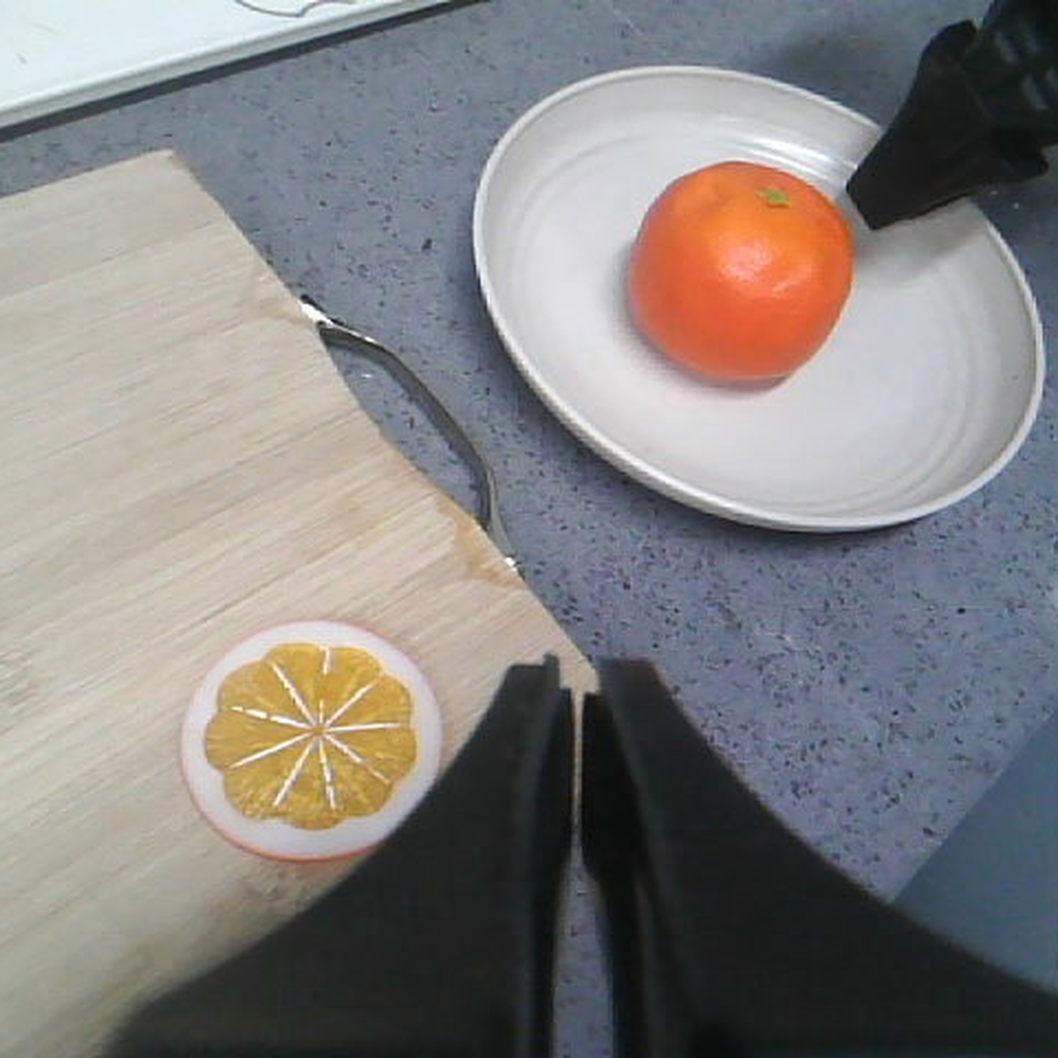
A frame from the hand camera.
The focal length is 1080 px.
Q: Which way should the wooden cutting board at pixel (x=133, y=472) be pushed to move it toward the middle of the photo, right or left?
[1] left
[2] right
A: 2
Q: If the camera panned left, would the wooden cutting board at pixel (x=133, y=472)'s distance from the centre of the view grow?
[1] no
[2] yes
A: 1
